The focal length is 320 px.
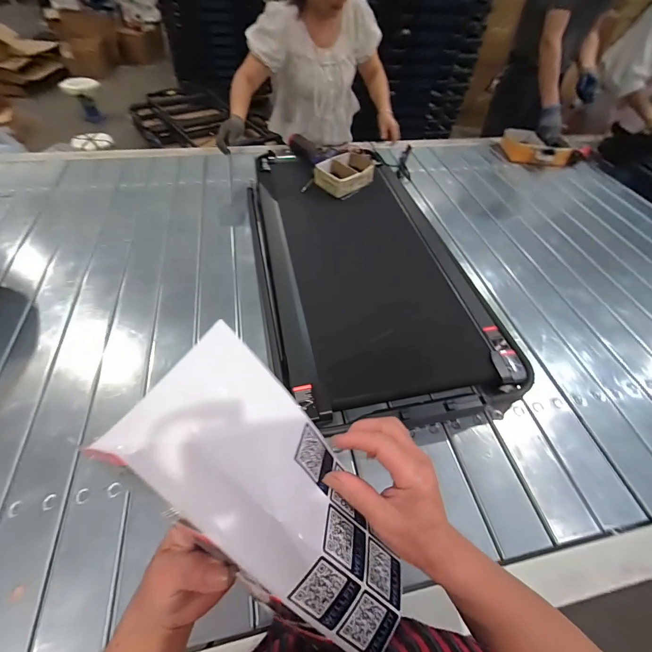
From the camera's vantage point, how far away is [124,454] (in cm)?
16.6

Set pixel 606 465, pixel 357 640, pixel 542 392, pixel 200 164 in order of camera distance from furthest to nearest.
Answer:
pixel 200 164 > pixel 542 392 > pixel 606 465 > pixel 357 640

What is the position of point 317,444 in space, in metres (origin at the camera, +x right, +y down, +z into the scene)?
(-0.007, 0.097, 0.265)

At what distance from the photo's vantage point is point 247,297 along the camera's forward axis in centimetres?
87.1

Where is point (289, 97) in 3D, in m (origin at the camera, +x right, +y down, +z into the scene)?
(-0.156, -0.989, 1.397)

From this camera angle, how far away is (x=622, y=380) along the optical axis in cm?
76.4

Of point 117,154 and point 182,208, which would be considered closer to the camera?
point 182,208

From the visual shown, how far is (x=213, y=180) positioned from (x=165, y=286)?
603 millimetres

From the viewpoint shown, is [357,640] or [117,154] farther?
[117,154]

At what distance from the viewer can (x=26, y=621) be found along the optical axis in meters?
0.46

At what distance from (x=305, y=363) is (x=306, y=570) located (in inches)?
17.95

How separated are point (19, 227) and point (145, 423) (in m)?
1.31

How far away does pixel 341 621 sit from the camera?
0.761 feet

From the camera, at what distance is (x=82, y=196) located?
1161mm

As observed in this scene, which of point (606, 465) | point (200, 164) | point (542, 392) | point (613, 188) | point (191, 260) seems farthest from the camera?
point (613, 188)

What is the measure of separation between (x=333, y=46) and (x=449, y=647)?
5.259ft

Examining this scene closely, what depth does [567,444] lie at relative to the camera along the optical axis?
0.68 metres

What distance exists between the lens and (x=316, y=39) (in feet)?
3.88

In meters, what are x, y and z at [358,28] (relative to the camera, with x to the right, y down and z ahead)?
(0.124, -1.122, 1.217)

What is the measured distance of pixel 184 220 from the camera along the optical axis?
1.09 metres

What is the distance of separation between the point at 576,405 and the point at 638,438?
4.75 inches

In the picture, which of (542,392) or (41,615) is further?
(542,392)

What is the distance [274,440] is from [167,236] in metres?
1.00
